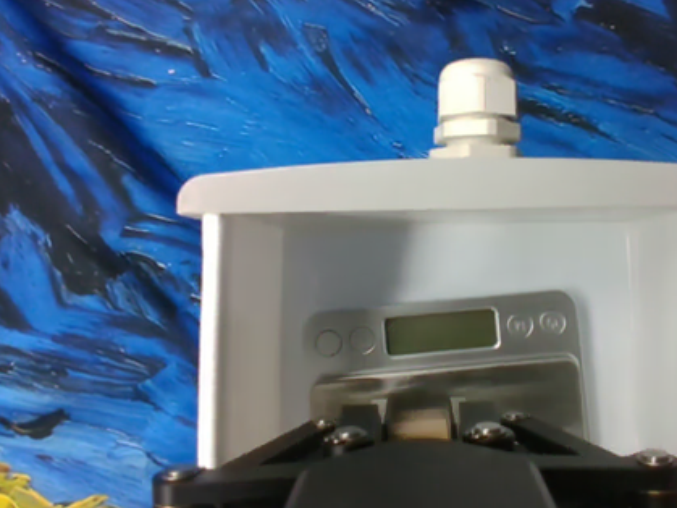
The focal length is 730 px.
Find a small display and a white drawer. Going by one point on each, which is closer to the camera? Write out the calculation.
Small display: pixel (443, 330), depth ≈ 27.8 cm
White drawer: pixel (466, 185), depth ≈ 20.8 cm
Depths: 20.8 < 27.8
Closer to the camera: white drawer
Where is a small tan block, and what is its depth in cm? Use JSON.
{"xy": [419, 419], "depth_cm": 26.7}
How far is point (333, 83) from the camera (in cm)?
39.7
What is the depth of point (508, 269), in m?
0.286
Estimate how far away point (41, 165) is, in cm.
38.7
